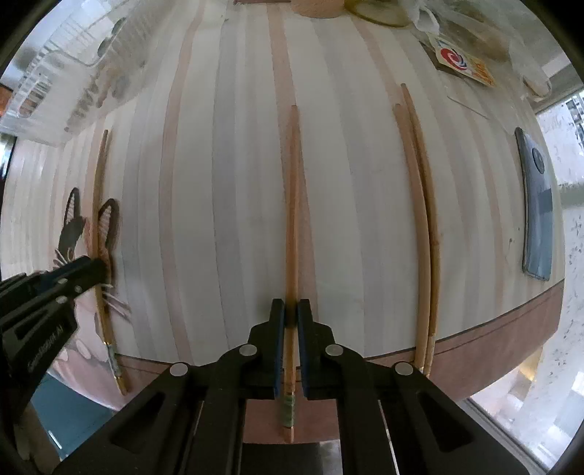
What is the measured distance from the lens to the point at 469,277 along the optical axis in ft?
0.42

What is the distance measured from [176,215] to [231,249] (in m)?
0.04

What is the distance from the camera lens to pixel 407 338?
0.416ft

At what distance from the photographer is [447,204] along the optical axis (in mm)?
129

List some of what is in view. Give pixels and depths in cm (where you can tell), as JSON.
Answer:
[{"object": "mat", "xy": [226, 219], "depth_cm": 13.0}, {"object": "dark phone", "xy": [537, 205]}]

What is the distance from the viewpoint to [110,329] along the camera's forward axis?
12.9cm

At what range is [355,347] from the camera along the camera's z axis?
12.7 cm

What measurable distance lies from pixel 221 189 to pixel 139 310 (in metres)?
0.10

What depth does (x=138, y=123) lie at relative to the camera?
0.13 meters

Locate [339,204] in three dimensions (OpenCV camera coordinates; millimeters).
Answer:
(28, -24, 129)

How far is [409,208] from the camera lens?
129 mm

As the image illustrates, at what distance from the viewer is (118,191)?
0.13 meters

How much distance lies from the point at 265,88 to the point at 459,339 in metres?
0.24

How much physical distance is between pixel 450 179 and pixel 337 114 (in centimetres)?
9.5

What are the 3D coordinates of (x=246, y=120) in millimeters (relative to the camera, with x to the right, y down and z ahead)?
(-30, -83, 131)
